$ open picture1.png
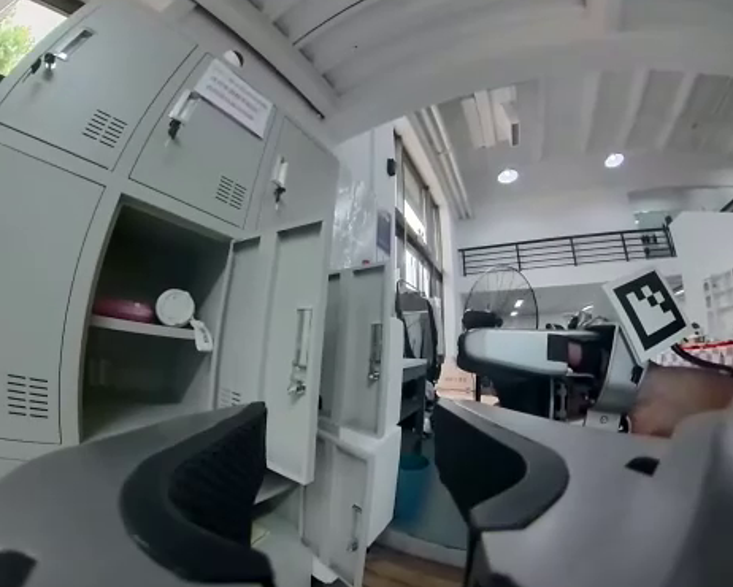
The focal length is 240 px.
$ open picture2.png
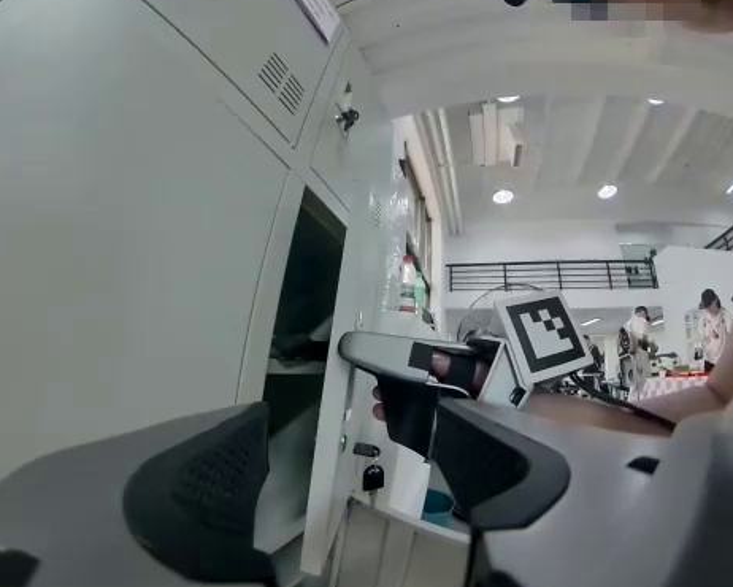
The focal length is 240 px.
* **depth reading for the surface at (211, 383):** 6 inches
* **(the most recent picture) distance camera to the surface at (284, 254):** 9 inches
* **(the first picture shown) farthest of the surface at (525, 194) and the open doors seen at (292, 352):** the surface at (525, 194)
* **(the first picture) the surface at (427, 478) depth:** 38 inches
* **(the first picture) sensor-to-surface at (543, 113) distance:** 142 inches
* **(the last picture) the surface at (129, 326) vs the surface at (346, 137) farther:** the surface at (346, 137)
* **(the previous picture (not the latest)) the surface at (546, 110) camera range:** 138 inches
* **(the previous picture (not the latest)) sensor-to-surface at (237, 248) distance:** 19 inches
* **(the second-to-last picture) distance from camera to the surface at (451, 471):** 4 inches
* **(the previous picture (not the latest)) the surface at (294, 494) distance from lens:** 24 inches
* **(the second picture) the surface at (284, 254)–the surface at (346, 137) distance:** 10 inches
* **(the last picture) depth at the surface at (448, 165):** 182 inches
